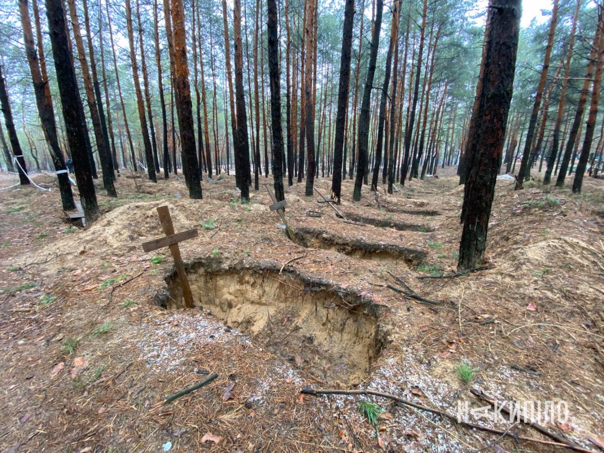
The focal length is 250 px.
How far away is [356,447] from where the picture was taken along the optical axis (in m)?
2.07

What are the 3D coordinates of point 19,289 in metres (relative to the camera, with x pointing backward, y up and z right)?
(-4.34, -1.10, -4.91)

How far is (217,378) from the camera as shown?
2.72m

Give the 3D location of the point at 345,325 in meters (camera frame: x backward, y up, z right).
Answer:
(-4.62, -1.83, 0.80)

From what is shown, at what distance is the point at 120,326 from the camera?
3449 millimetres

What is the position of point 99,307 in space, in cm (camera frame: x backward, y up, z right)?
(-385, -125, -312)

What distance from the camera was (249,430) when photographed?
2225 mm

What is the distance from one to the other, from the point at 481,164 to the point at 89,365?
6043 mm

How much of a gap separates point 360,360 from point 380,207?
8657mm

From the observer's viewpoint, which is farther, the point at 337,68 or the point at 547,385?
the point at 337,68

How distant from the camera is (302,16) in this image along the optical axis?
60.7 feet

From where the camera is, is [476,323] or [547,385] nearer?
[547,385]

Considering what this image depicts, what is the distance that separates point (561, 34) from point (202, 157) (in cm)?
2633

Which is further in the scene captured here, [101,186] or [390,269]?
[101,186]

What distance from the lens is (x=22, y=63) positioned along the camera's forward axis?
2258 centimetres

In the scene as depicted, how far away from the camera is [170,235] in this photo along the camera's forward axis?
436cm

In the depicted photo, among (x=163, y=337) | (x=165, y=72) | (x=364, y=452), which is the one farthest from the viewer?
(x=165, y=72)

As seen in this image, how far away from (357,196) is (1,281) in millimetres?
11797

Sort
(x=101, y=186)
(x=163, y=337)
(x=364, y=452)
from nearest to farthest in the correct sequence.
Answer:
(x=364, y=452)
(x=163, y=337)
(x=101, y=186)

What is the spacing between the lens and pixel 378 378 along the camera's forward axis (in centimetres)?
269

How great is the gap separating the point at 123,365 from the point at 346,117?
17.2 metres

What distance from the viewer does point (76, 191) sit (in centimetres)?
1134

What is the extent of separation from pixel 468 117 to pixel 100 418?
3965 centimetres
